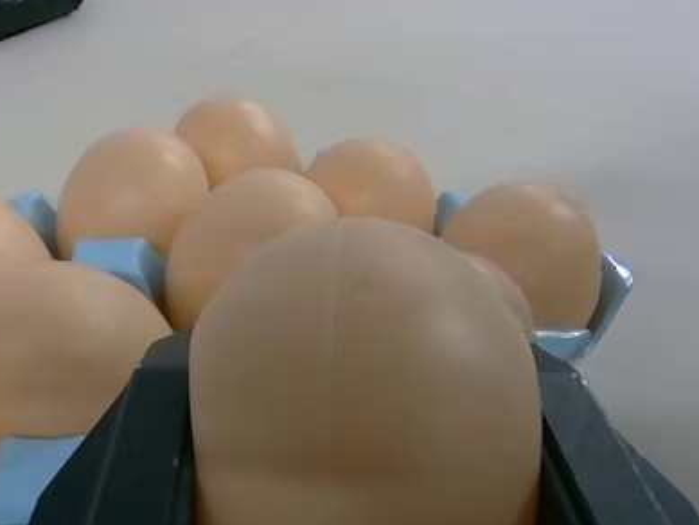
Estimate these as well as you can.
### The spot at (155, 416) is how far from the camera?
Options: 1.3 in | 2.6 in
2.6 in

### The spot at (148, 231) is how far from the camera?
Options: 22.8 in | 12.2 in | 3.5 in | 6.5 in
6.5 in

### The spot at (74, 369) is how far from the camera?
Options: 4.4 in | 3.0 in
4.4 in

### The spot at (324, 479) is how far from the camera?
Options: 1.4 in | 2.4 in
2.4 in

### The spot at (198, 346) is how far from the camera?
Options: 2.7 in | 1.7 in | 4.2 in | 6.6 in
2.7 in

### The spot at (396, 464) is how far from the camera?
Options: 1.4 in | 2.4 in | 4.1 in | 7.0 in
2.4 in

